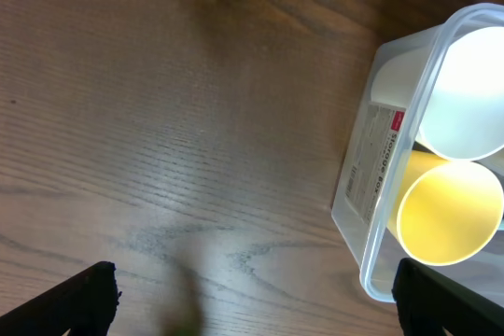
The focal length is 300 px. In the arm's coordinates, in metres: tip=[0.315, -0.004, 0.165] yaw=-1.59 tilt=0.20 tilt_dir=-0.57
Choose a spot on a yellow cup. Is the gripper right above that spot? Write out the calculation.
Yellow cup: pixel (449, 205)
Spot straight below the gripper: (227, 149)
Error right in the picture ≈ 0.167 m
Error up in the picture ≈ -0.032 m
Picture right, in the arm's axes = (cos(yaw), sin(yaw)) = (cos(-1.59), sin(-1.59)) = (-0.019, -1.000)
Picture up, in the arm's axes = (-sin(yaw), cos(yaw)) = (1.000, -0.019)
Move = error right × picture right + error up × picture up = 0.167 × (-0.019, -1.000) + (-0.032) × (1.000, -0.019) = (-0.035, -0.166) m
Target = tip + move = (0.315, -0.004) + (-0.035, -0.166) = (0.280, -0.170) m
Length of the move = √((-0.035)² + (-0.166)²) = 0.170 m
Lined up (within 0.02 m)? 0.170 ≥ 0.02, so no
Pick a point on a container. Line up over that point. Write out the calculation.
Container: pixel (503, 272)
Spot straight below the gripper: (227, 149)
Error right in the picture ≈ 0.305 m
Error up in the picture ≈ -0.142 m
Picture right, in the arm's axes = (cos(yaw), sin(yaw)) = (cos(-1.59), sin(-1.59)) = (-0.019, -1.000)
Picture up, in the arm's axes = (-sin(yaw), cos(yaw)) = (1.000, -0.019)
Move = error right × picture right + error up × picture up = 0.305 × (-0.019, -1.000) + (-0.142) × (1.000, -0.019) = (-0.148, -0.302) m
Target = tip + move = (0.315, -0.004) + (-0.148, -0.302) = (0.167, -0.306) m
Length of the move = √((-0.148)² + (-0.302)²) = 0.336 m
Lined up to begin with (within 0.02 m)? 0.336 ≥ 0.02, so no
